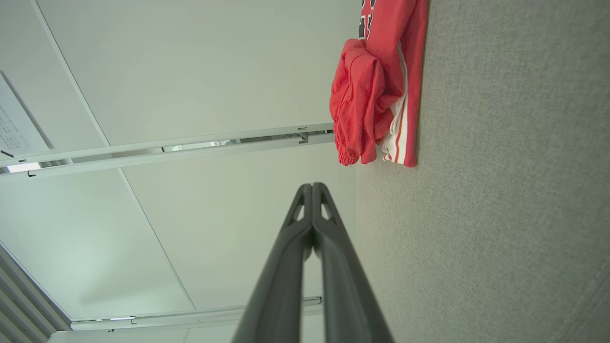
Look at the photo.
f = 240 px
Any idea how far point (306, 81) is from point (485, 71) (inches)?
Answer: 23.8in.
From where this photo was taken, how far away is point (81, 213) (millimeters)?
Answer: 877mm.
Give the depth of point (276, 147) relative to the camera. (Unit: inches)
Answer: 31.8in.
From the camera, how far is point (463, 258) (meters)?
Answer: 0.205m.
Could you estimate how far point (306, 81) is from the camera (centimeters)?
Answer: 72.0cm.
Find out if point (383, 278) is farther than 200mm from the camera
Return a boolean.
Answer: True
